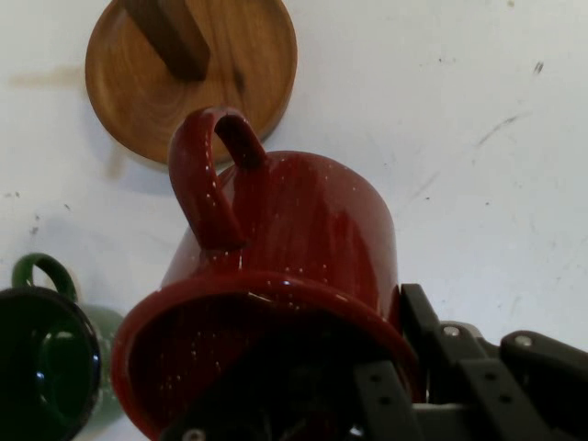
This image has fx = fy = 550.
The camera is separated from pixel [102, 425] by 13in.
The image puts pixel [438, 19] at a depth of 15in.
In this image, the depth of the green mug at [46, 354] is roughly 14in.
